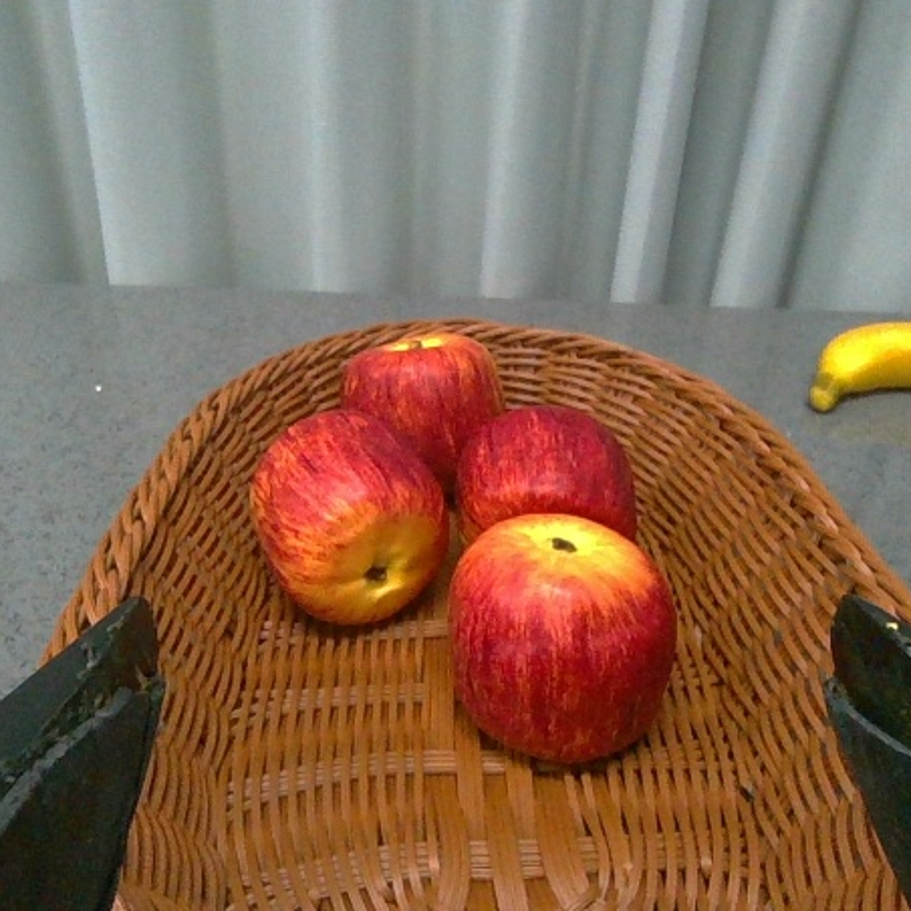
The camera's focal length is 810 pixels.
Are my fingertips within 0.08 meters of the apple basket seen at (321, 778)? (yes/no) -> no
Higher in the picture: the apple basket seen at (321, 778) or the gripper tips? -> the gripper tips
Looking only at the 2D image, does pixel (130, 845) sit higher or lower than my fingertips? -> lower
